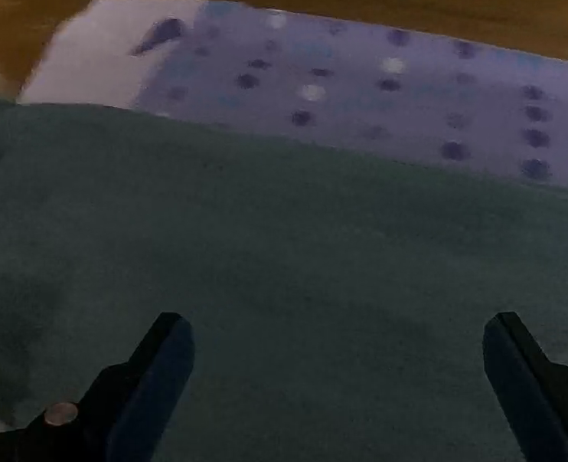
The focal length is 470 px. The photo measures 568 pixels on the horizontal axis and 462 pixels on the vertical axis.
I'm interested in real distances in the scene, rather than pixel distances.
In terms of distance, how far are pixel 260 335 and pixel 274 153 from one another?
0.304 ft

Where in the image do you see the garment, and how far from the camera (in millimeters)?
(324,293), 184 millimeters

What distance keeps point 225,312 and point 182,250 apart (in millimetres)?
37

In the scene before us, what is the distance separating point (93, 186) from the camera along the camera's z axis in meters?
0.235

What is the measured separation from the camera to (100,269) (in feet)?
0.677

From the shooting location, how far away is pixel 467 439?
0.143 metres

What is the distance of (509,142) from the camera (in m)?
0.212

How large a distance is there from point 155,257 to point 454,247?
0.424ft

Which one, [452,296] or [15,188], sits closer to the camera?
[452,296]

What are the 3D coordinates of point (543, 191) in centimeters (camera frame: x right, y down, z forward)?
(11.9, -1.6, 19.3)

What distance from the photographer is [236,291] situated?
191mm

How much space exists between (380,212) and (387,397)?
8.0 centimetres

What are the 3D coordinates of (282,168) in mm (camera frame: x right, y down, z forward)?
(-1, -30, 223)

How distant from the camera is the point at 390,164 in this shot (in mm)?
215

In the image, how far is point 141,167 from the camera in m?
0.237

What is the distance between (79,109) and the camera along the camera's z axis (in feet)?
0.892

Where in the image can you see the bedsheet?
(478, 93)

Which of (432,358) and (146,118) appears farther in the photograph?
(146,118)
